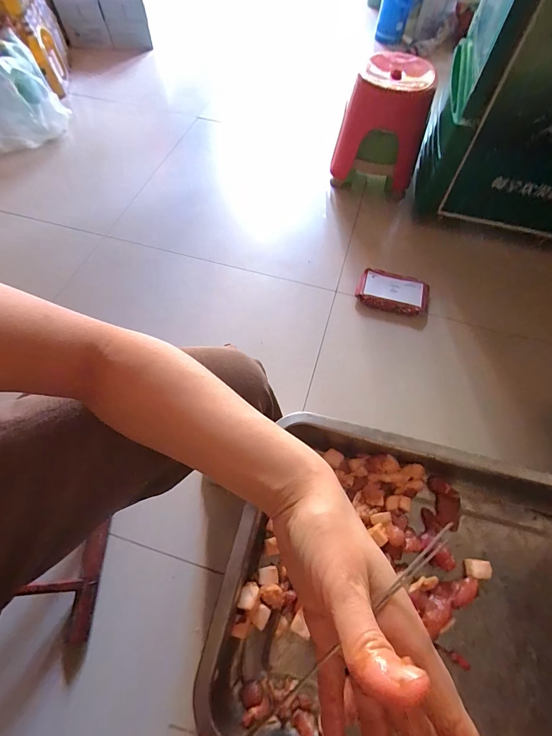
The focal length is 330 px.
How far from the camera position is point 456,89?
52.91 inches

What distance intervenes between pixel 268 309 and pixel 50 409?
822 millimetres

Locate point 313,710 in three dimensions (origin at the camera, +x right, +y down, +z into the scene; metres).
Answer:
(0.030, 0.274, 0.266)

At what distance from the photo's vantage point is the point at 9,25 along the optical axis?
126.1 cm

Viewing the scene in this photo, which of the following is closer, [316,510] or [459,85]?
[316,510]

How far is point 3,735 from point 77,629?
148 millimetres

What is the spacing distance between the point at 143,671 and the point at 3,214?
4.706 ft

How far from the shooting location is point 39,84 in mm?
1249

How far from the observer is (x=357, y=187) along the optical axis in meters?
1.319

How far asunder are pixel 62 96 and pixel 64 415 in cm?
197.2

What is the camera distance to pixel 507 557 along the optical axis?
1.049ft

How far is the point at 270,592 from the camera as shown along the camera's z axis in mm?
287

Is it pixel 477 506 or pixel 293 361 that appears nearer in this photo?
pixel 477 506

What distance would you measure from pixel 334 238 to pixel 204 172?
617 mm

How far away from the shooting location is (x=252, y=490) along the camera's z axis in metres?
0.232

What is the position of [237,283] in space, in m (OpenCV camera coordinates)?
(-0.123, -0.273, 1.074)

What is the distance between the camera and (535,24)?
803 millimetres

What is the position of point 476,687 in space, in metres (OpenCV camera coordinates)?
(0.163, 0.260, 0.271)

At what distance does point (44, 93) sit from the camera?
1269 mm

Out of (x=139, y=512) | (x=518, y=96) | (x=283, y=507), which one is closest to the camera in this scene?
(x=283, y=507)

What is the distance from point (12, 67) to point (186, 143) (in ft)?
2.039

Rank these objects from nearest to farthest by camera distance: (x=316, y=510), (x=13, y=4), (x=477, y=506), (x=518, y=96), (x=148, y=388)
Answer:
(x=316, y=510) → (x=148, y=388) → (x=477, y=506) → (x=518, y=96) → (x=13, y=4)

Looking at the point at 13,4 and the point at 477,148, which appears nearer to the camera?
the point at 477,148
